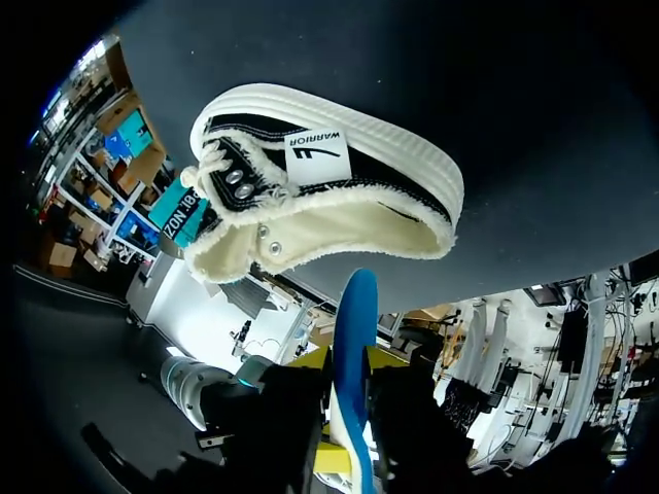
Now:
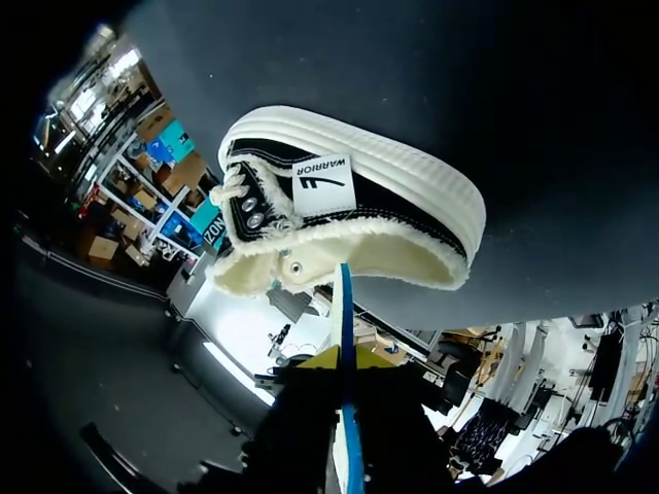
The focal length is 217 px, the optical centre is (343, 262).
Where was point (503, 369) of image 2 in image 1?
[468, 351]
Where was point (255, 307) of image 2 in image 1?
[214, 306]
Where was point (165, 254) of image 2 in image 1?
[122, 257]
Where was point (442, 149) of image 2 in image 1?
[428, 130]
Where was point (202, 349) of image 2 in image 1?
[166, 354]
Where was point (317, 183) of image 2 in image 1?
[312, 154]
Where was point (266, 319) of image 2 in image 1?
[226, 317]
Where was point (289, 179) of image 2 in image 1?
[280, 151]
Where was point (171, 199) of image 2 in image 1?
[126, 197]
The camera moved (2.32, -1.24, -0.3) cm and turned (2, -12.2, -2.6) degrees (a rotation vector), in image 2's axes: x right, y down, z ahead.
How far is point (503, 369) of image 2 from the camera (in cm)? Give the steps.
Match in image 1: (468, 351)
Lens distortion: too large to triangulate
Estimated depth ≈ 119.7 cm
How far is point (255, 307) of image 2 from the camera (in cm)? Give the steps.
Match in image 1: (214, 306)
Lens distortion: too large to triangulate
Estimated depth ≈ 329.9 cm
